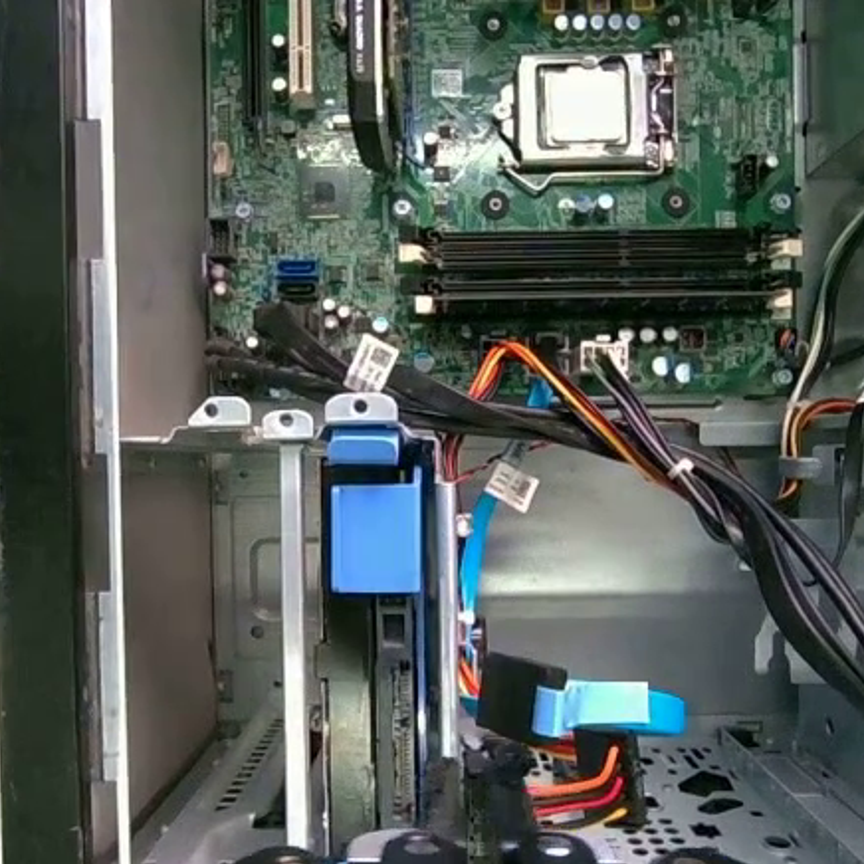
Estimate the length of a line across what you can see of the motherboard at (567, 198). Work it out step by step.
True span ≈ 24.3 cm
Edges: (209, 198), (795, 198)
Span in pixels = 795 − 209 = 586 px
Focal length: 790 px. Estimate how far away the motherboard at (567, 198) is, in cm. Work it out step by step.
Depth = focal length × true span ÷ span in pixels = 790 × 24.3 ÷ 586 = 32.8 cm
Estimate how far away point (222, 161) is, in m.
0.323
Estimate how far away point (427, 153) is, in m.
0.322
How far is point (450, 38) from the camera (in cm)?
32.4
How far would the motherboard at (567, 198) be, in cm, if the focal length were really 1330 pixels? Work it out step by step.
Depth = focal length × true span ÷ span in pixels = 1330 × 24.3 ÷ 586 = 55.2 cm
